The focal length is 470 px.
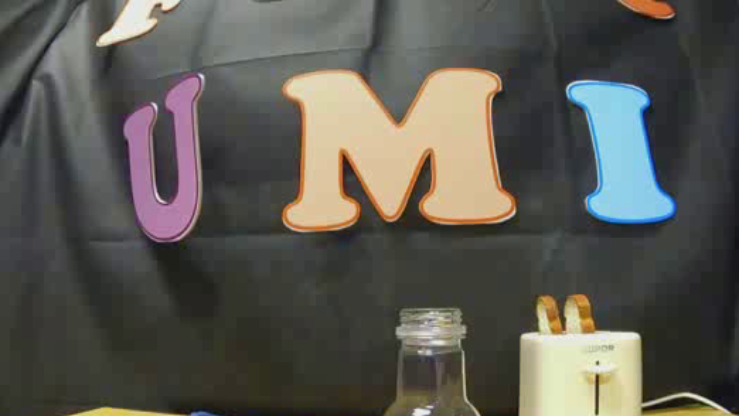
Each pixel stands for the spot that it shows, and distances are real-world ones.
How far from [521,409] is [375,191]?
1.384ft

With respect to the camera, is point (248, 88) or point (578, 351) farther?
point (248, 88)

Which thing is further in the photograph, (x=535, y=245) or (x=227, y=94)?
(x=227, y=94)

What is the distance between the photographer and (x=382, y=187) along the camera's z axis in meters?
0.691

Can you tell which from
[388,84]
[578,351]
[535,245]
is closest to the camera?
[578,351]

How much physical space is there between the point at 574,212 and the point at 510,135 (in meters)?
0.172

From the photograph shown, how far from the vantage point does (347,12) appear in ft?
2.736

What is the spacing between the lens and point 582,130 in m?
0.686

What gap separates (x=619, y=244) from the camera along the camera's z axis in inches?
24.41

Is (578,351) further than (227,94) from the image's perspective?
No

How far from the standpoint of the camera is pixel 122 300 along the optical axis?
73.3 cm

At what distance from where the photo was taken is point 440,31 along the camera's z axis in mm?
788

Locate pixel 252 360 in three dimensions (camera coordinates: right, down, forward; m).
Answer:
(-0.200, 0.278, 0.691)

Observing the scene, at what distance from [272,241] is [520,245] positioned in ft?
1.265

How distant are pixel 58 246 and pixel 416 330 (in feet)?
2.749

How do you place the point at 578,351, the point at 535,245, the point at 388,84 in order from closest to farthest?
1. the point at 578,351
2. the point at 535,245
3. the point at 388,84

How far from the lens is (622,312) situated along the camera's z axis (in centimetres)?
59.1

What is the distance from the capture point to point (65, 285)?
0.741 meters

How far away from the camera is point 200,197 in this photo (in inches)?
27.87

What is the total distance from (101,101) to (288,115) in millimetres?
476

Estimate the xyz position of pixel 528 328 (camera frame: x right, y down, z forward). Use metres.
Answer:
(0.240, 0.199, 0.619)

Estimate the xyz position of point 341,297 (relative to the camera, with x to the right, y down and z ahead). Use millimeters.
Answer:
(-43, 155, 676)

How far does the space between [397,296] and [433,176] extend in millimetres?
216
